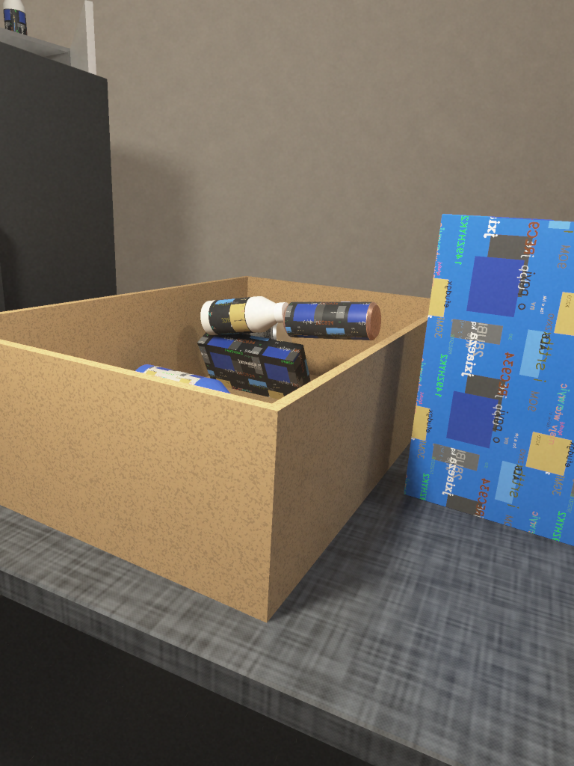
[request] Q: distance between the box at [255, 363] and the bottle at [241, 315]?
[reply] 8.1 centimeters
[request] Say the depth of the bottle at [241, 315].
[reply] 79.5 centimeters
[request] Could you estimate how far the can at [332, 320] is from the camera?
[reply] 73.8 centimeters
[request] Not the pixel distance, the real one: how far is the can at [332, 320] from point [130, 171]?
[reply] 237.6 centimeters
